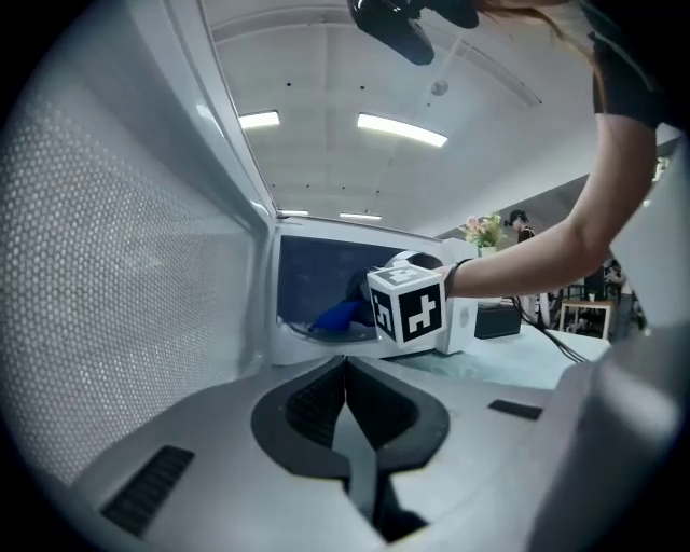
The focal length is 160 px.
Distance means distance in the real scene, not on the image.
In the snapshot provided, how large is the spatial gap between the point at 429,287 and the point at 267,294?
197 mm

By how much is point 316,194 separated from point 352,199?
119.8cm

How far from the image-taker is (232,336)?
12.6cm

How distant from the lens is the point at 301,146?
294.6 centimetres

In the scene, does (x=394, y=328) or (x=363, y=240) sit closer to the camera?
(x=394, y=328)

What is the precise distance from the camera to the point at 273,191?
4.738 meters

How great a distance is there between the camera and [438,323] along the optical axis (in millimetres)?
160

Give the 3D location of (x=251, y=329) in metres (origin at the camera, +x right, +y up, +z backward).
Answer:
(-0.109, -0.062, -0.170)

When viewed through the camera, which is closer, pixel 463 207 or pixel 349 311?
pixel 349 311

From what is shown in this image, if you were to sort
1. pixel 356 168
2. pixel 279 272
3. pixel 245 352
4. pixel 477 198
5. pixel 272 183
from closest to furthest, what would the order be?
pixel 245 352
pixel 279 272
pixel 477 198
pixel 356 168
pixel 272 183

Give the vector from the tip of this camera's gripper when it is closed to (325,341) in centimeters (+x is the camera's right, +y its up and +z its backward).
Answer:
(-4.3, -6.2, -16.5)

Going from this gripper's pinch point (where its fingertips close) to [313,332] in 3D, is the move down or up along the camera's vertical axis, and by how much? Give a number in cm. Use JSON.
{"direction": "down", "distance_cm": 6.1}

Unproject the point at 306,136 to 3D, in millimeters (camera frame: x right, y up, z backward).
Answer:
(-787, 2874, -2683)

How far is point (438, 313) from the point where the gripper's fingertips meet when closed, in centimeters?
10.4

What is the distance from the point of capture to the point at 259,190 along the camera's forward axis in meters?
0.139

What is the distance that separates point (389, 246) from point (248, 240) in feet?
0.752

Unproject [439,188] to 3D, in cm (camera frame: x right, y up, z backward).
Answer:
(240.0, 225.3, -351.5)

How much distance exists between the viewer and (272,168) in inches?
143.32

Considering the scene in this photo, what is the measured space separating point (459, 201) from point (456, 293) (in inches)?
160.62

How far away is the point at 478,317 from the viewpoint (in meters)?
0.423

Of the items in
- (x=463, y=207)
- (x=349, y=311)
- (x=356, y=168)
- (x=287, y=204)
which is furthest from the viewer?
(x=287, y=204)

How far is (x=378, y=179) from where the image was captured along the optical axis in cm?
408.4

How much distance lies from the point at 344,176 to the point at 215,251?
4822mm

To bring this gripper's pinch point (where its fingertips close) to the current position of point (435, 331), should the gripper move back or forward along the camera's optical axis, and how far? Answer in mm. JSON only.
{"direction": "forward", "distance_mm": 50}

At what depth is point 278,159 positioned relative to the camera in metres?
3.311

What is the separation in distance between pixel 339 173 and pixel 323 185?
77.2cm

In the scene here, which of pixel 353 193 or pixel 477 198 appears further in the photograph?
pixel 353 193
